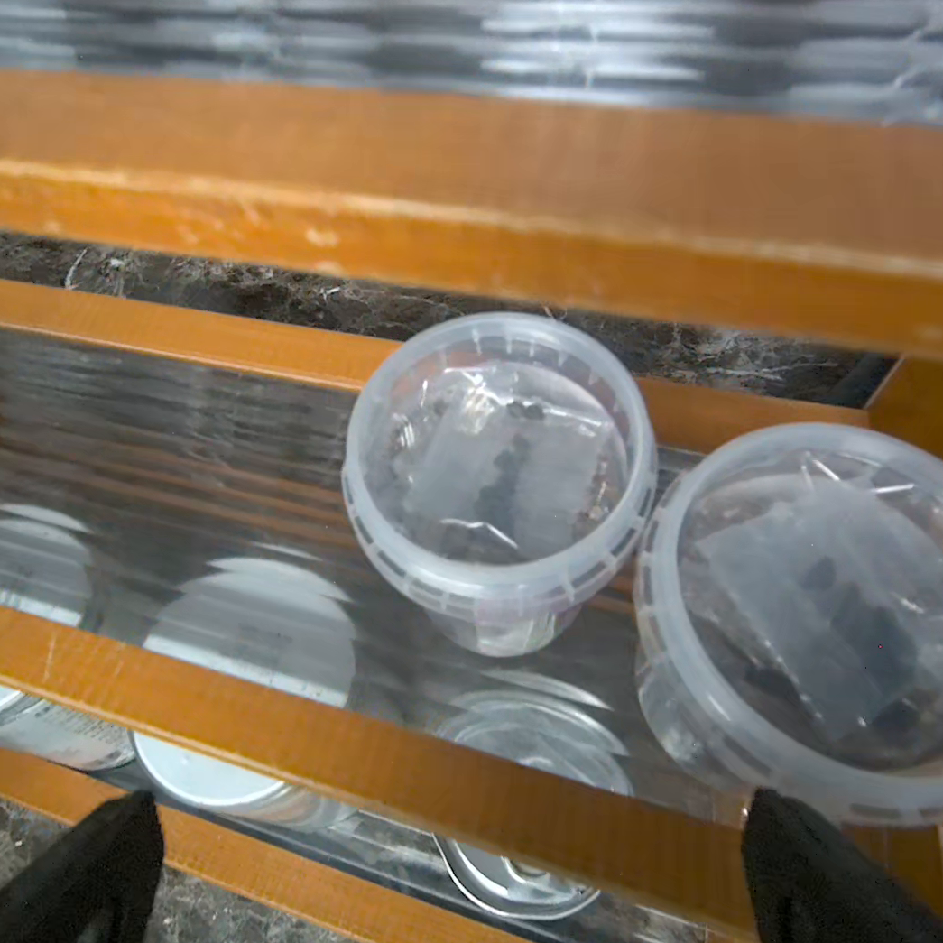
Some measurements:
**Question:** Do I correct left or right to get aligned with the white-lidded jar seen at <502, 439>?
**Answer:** right

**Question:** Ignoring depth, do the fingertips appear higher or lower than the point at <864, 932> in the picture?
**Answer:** higher

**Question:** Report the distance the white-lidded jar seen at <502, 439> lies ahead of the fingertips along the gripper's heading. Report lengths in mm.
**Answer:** 65 millimetres

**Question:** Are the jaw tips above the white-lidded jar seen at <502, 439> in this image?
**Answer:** no

